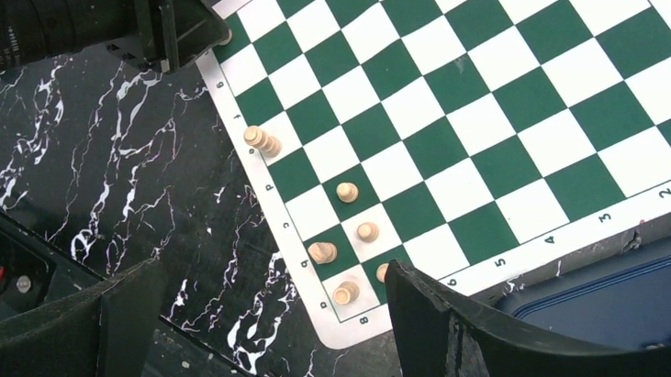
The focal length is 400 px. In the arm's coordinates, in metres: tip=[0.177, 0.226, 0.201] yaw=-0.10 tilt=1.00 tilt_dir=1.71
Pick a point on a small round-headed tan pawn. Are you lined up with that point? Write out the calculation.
Small round-headed tan pawn: pixel (345, 293)
Going straight down, the gripper lands at: (361, 260)
Error right in the picture ≈ -0.010 m
Error up in the picture ≈ -0.025 m
Picture right, in the arm's axes = (cos(yaw), sin(yaw)) = (cos(-0.10), sin(-0.10)) = (0.995, -0.100)
Picture up, in the arm's axes = (-sin(yaw), cos(yaw)) = (0.100, 0.995)
Move = error right × picture right + error up × picture up = -0.010 × (0.995, -0.100) + (-0.025) × (0.100, 0.995) = (-0.012, -0.024) m
Target = tip + move = (0.177, 0.226) + (-0.012, -0.024) = (0.165, 0.202) m
Distance to move = √((-0.012)² + (-0.024)²) = 0.027 m
Lined up (within 0.02 m)? 0.027 ≥ 0.02, so no
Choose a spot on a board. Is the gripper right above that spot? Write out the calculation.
Board: pixel (488, 107)
Going straight down, the gripper lands at: (361, 260)
Error right in the picture ≈ 0.099 m
Error up in the picture ≈ 0.114 m
Picture right, in the arm's axes = (cos(yaw), sin(yaw)) = (cos(-0.10), sin(-0.10)) = (0.995, -0.100)
Picture up, in the arm's axes = (-sin(yaw), cos(yaw)) = (0.100, 0.995)
Move = error right × picture right + error up × picture up = 0.099 × (0.995, -0.100) + 0.114 × (0.100, 0.995) = (0.110, 0.104) m
Target = tip + move = (0.177, 0.226) + (0.110, 0.104) = (0.287, 0.330) m
Distance to move = √(0.110² + 0.104²) = 0.151 m
Lined up (within 0.02 m)? 0.151 ≥ 0.02, so no
